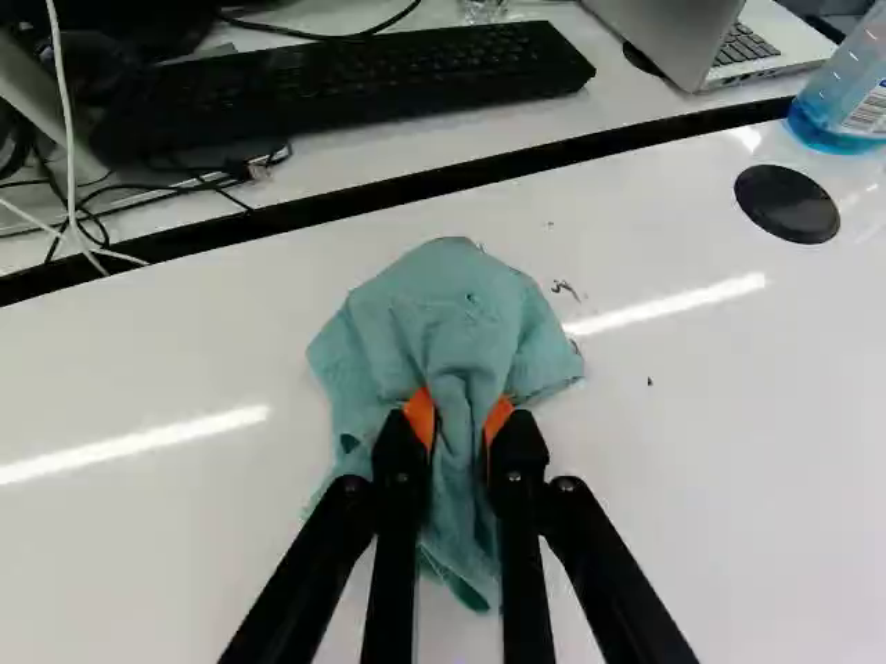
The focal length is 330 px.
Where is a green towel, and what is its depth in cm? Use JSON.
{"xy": [450, 321], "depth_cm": 15.2}
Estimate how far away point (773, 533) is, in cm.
18.3
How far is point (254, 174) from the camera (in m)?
0.274
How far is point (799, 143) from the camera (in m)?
0.308
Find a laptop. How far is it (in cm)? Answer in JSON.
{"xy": [709, 44], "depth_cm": 27.9}
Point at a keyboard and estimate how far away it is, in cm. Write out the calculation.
Location: (278, 93)
Edges: (102, 118), (576, 50)
Size in the image = √((576 − 102)² + (118 − 50)²) = 479 px
Real size ≈ 43.5 cm
Distance from the camera = focal length × real size / size in the image = 330 × 43.5 / 479 = 30.0 cm
